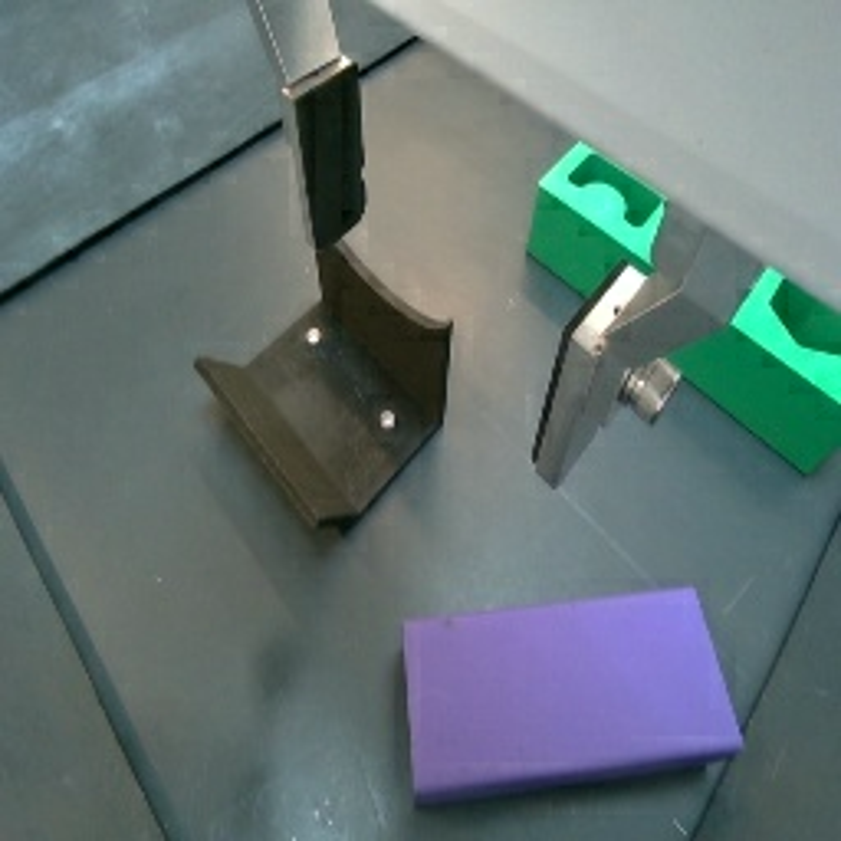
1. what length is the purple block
5.9 inches
